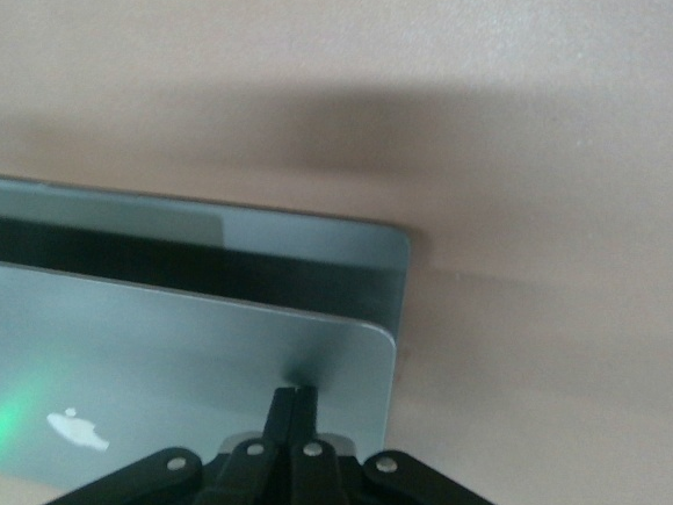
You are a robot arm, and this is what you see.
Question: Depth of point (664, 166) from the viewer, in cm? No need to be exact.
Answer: 16 centimetres or so.

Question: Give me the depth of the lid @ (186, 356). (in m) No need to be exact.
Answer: The lid @ (186, 356) sits about 0.17 metres away.

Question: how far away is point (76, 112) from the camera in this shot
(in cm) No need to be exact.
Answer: I'd estimate 20 centimetres.

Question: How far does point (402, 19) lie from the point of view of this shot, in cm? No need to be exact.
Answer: Its depth is about 16 centimetres.

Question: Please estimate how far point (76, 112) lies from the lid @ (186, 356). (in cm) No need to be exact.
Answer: 12 centimetres or so.

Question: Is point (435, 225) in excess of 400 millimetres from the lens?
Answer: nope

